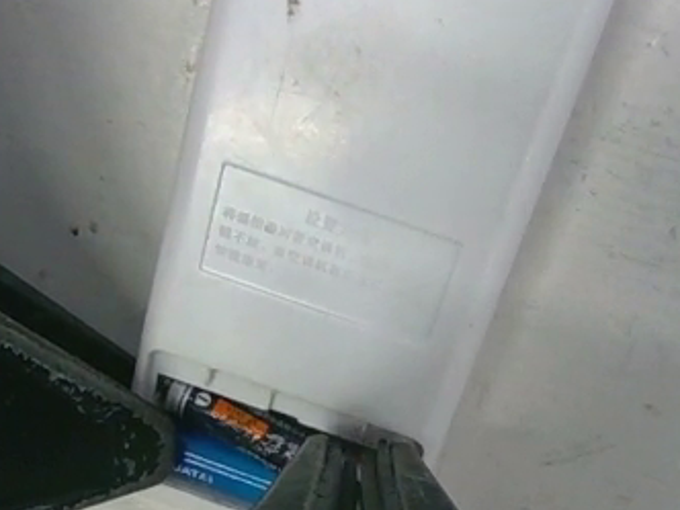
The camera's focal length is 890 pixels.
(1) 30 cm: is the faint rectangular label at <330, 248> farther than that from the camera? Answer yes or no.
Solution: No.
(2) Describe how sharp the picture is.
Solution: The picture is somewhat soft and blurry, so the small raised text is hard to read.
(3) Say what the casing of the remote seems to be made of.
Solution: The casing seems to be made of whitish plastic.
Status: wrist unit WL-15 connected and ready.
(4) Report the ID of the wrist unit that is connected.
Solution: WL-15
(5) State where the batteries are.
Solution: The batteries are in the open compartment at the lower end of the remote.
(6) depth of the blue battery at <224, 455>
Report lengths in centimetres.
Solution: About 15.6 cm.
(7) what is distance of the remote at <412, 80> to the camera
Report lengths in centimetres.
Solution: About 12.7 cm from the camera.
